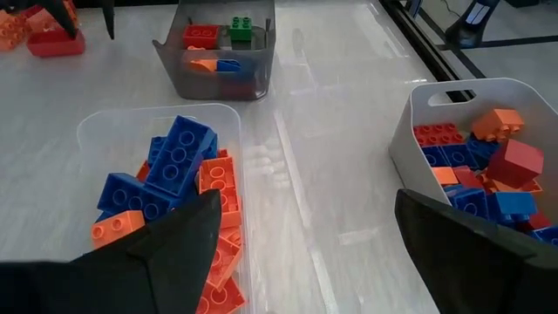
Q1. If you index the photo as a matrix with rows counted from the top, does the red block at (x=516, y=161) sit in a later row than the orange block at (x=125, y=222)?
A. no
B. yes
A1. A

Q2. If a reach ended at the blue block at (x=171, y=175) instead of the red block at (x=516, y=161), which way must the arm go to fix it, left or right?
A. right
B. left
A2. A

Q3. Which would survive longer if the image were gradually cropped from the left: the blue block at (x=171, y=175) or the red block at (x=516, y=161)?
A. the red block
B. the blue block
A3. A

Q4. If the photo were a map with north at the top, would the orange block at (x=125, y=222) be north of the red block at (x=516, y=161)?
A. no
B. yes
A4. A

